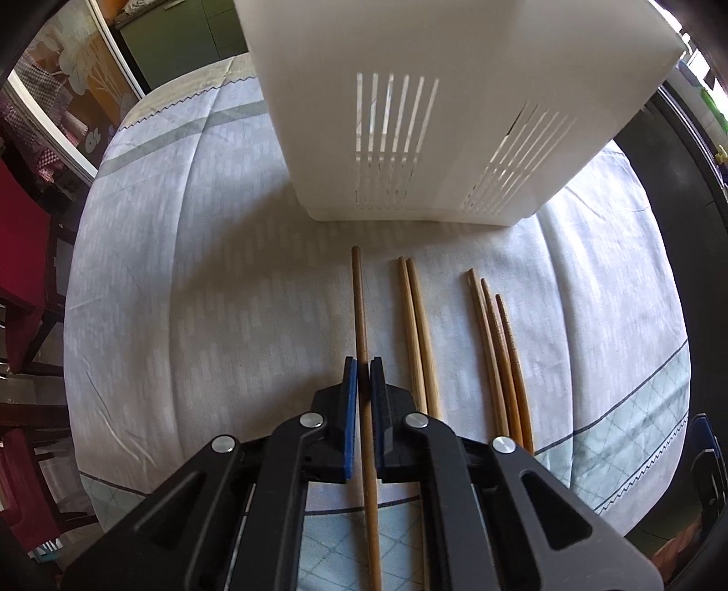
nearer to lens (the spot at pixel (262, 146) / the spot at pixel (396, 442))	spot at pixel (396, 442)
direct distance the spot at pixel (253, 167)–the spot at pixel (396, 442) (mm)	179
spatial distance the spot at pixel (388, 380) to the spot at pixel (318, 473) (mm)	74
